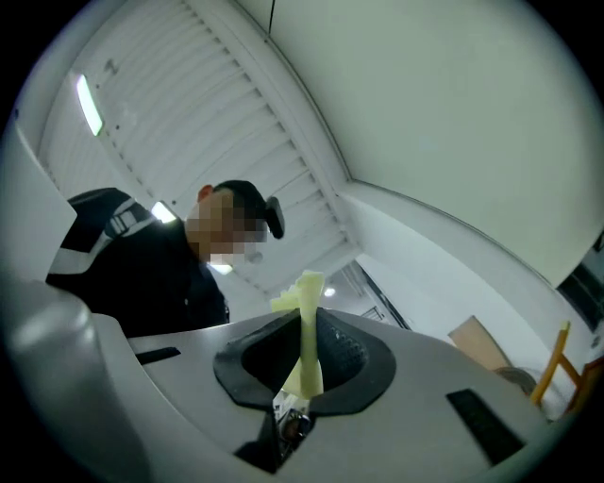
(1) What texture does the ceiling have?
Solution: Parallel ridges
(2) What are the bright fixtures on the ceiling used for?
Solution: They are used to light the room.
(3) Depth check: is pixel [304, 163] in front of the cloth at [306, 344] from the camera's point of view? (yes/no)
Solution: no
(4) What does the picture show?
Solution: A fisheye view from a gripper with black jaws and a pale yellow, cloth-like item between them, while a person in dark clothing leans in on the left under a ribbed ceiling.
